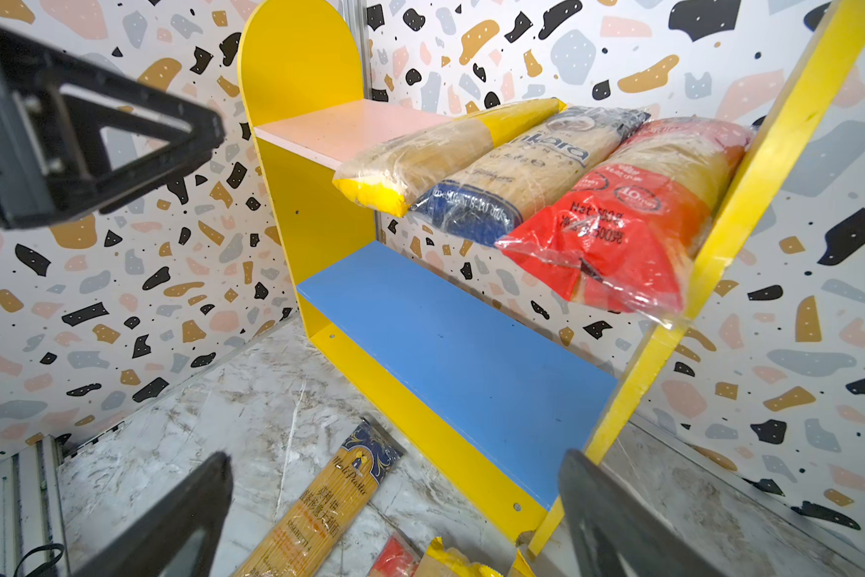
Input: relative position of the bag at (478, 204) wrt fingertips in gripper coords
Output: Looks like 5.1 centimeters right, 3.3 centimeters up and 13.5 centimeters forward.
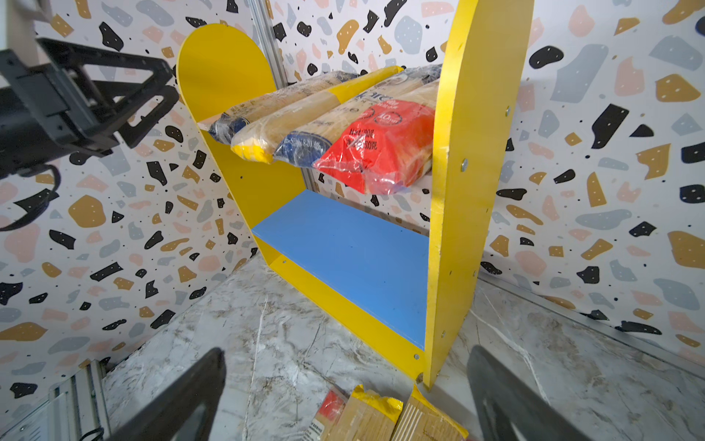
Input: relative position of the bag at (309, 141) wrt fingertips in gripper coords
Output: Looks like 3.1 centimeters left, 4.4 centimeters up and 16.6 centimeters forward.
